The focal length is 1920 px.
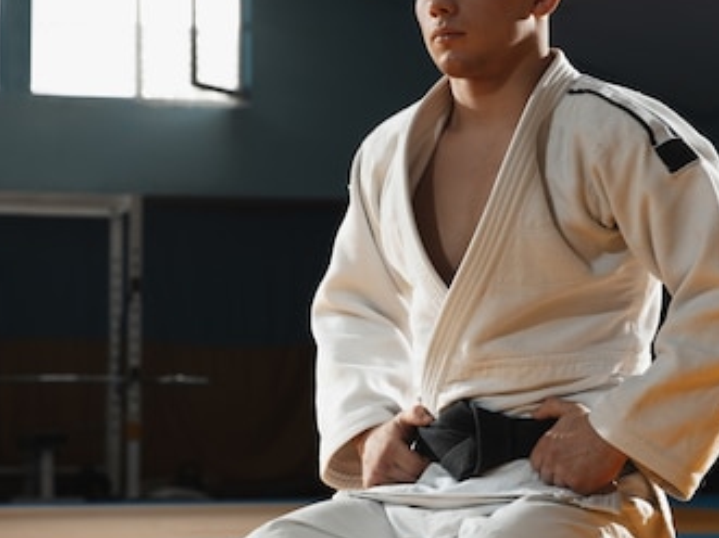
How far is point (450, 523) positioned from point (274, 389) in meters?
11.4

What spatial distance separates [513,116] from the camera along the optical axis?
307 centimetres

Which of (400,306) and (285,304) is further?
(285,304)

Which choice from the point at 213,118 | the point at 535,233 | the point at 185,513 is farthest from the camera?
the point at 213,118

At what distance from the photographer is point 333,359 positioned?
3.17 m

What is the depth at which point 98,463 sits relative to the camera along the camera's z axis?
14.1 metres

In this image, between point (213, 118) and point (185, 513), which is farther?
point (213, 118)

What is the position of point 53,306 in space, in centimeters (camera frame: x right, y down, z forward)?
(-221, 27, 1394)

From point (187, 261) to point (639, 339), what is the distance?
1132cm

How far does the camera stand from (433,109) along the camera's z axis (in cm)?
317

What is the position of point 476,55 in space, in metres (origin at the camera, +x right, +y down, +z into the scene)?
(0.18, -0.34, 3.01)

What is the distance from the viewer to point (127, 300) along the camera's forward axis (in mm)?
13202

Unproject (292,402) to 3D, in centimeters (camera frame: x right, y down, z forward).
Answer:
(-50, 99, 1424)

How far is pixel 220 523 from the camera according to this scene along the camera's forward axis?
29.7ft

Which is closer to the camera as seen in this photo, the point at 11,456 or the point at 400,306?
the point at 400,306

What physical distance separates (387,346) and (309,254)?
36.8ft

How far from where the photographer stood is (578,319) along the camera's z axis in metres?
2.93

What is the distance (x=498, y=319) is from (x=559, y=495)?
29cm

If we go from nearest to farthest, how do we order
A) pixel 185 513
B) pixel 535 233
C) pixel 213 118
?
pixel 535 233
pixel 185 513
pixel 213 118

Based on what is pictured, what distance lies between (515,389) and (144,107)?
10570 millimetres

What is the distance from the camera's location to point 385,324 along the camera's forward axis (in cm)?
319

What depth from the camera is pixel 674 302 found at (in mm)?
2742

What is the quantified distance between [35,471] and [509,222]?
10.6 m
